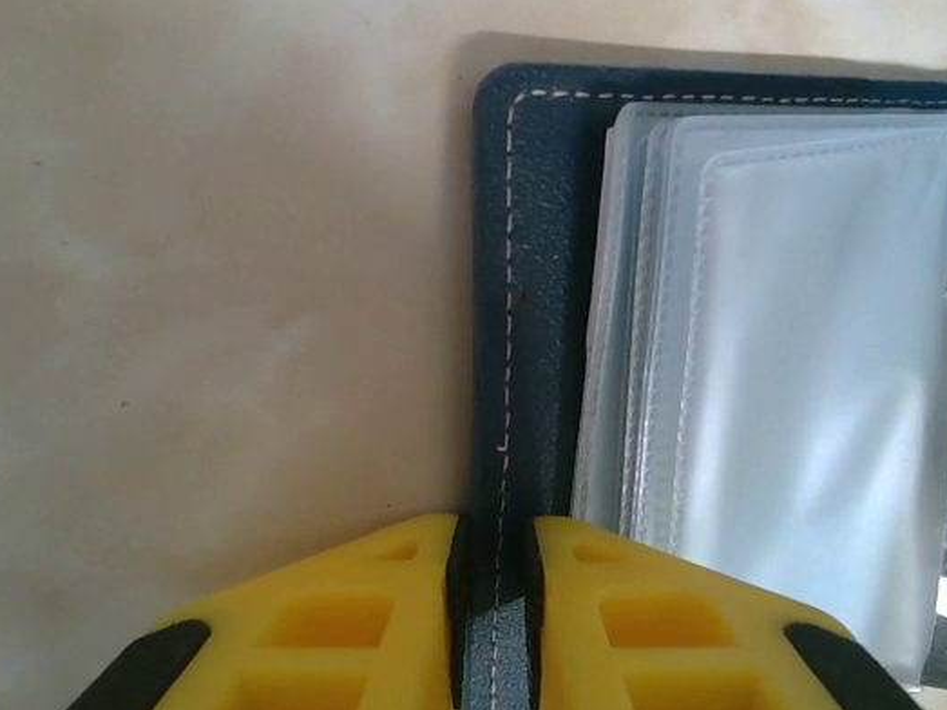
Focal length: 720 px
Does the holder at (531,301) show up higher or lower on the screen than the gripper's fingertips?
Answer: higher
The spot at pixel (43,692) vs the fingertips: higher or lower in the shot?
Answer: lower
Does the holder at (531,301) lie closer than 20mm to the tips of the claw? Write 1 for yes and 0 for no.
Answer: 0
